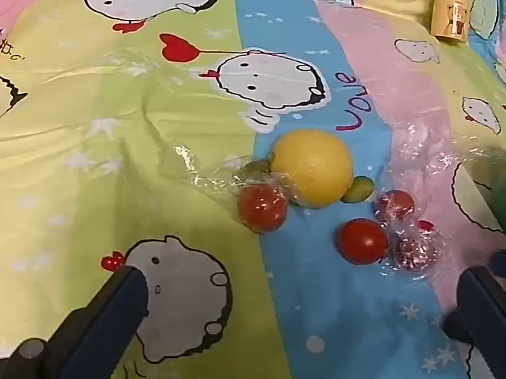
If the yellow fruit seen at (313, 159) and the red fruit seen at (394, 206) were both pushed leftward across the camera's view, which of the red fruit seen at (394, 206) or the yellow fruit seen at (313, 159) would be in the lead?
the yellow fruit
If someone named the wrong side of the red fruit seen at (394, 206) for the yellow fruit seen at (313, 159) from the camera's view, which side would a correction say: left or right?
left
